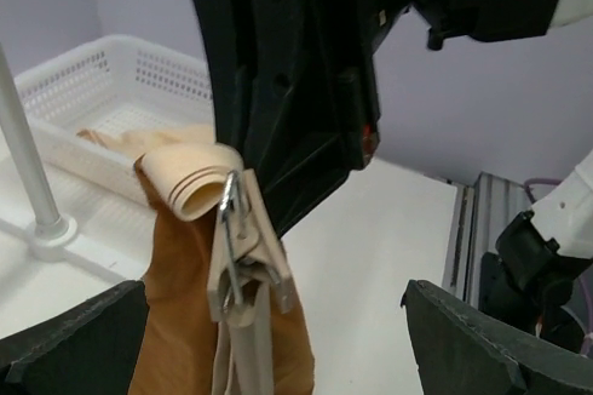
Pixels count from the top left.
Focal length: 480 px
Would the hand remain short of the metal clip at (249, 267) following a 3 centimetres forward move along its axis?
Answer: nope
Left/right offset of the metal clip at (249, 267) with respect to the end effector, in cm? Say it as you would aloud.
Answer: one centimetre to the left
